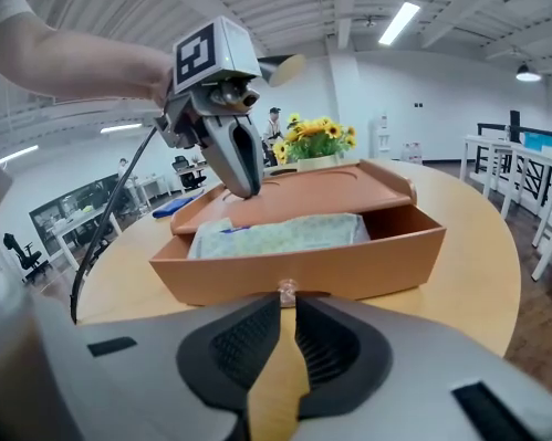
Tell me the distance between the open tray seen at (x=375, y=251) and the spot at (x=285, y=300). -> roughly 71 millimetres
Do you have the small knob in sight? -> yes
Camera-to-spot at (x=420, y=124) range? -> roughly 2432 millimetres
